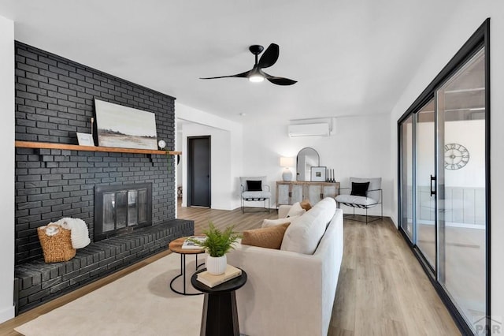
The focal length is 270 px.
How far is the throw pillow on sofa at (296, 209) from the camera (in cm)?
299.6
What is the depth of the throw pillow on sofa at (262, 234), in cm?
204.9
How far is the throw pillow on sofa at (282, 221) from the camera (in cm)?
247.6
